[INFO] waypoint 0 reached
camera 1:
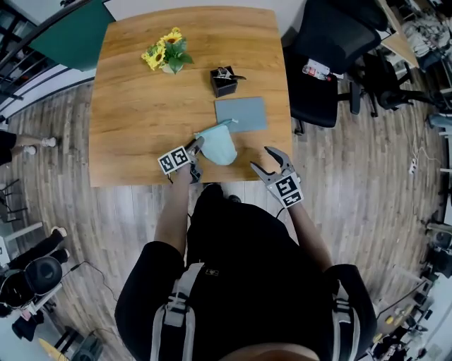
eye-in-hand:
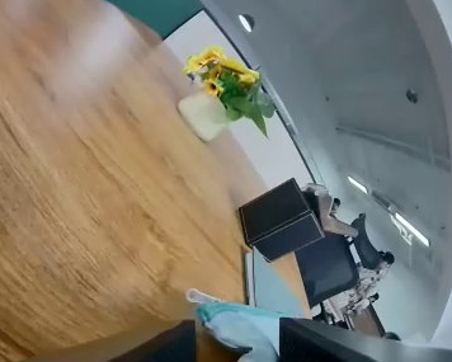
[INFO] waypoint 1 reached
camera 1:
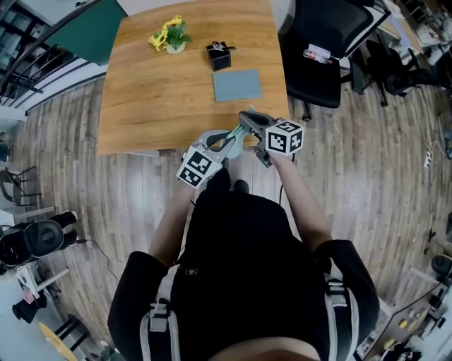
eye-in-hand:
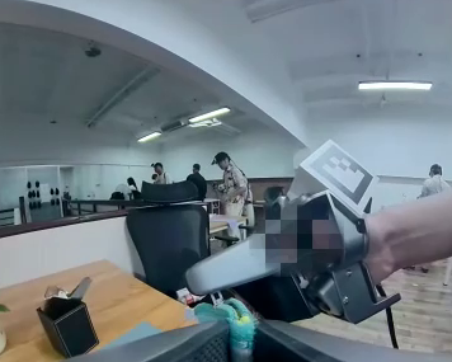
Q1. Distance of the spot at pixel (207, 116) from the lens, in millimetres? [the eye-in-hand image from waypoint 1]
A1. Roughly 4868 mm.

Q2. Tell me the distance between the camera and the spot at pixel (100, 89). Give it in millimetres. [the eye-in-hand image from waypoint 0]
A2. I'd estimate 194 mm.

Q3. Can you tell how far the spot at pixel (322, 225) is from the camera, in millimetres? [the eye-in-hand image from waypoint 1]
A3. The depth is 137 mm.

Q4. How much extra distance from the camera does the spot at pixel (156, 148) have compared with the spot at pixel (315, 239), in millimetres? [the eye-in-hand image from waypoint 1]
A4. 6032 mm farther.

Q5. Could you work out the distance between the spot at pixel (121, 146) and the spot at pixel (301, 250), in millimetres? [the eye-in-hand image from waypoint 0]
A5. I get 971 mm.

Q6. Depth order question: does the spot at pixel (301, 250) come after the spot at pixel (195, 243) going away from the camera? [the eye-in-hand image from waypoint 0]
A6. Yes.

